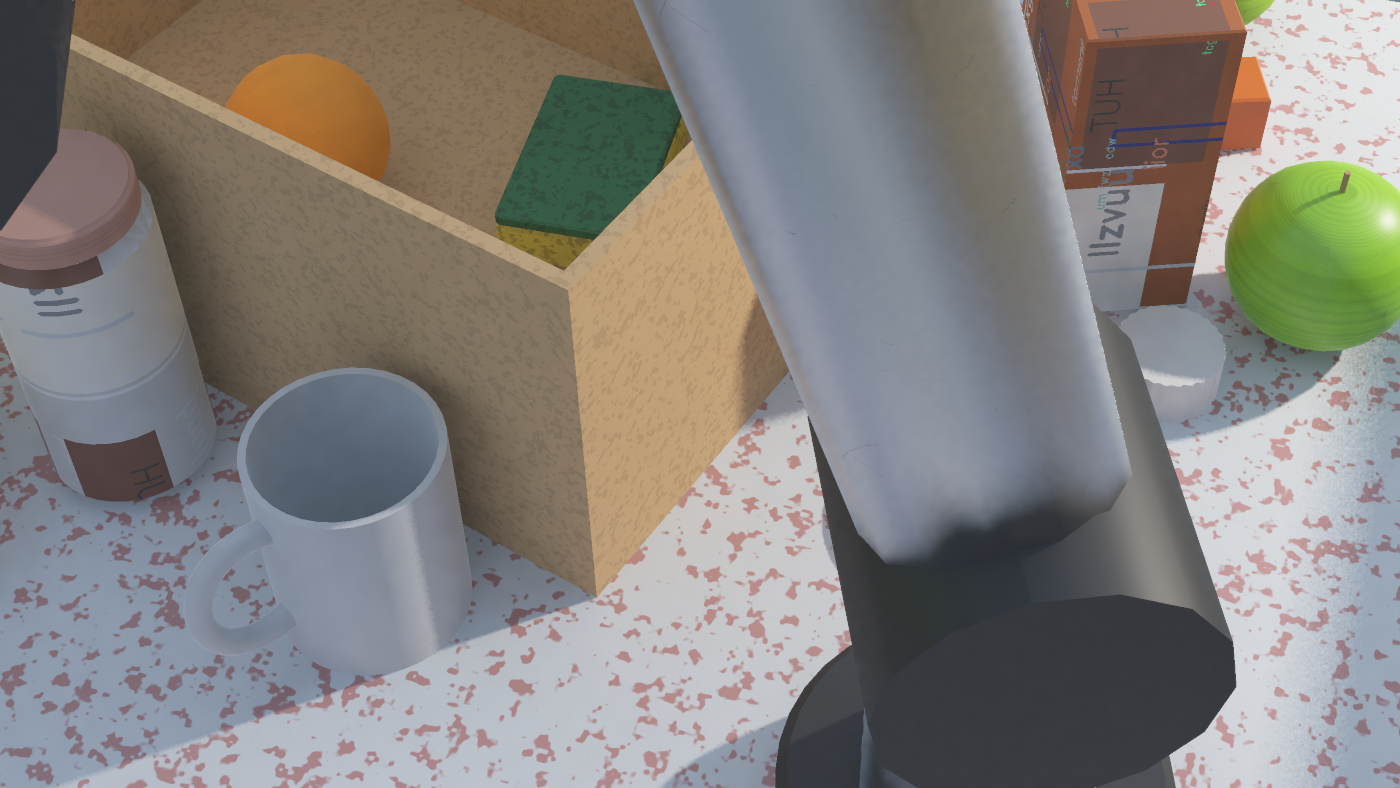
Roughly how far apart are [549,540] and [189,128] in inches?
7.92

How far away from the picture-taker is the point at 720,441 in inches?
33.57

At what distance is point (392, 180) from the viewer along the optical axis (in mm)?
962

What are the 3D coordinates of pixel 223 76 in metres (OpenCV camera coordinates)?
(-0.227, -0.152, 1.011)

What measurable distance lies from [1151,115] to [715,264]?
18.6cm

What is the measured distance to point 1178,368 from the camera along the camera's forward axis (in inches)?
33.56

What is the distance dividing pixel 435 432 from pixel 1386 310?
381 millimetres

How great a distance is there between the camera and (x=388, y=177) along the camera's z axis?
0.96 meters

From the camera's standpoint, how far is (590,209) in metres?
0.91

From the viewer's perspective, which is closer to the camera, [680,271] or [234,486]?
[680,271]

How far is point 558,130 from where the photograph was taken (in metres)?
0.94

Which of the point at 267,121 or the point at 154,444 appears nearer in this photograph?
the point at 154,444

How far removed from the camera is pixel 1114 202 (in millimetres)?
855

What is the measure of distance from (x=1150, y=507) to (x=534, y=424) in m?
0.25

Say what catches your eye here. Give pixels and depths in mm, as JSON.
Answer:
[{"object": "cap", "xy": [1177, 359], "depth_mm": 856}, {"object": "jar", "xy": [102, 328], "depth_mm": 768}]

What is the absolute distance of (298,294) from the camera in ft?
2.59

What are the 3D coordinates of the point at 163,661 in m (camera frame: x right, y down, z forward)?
(-0.202, 0.100, 0.796)

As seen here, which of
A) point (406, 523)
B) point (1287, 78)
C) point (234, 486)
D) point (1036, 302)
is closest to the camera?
point (1036, 302)
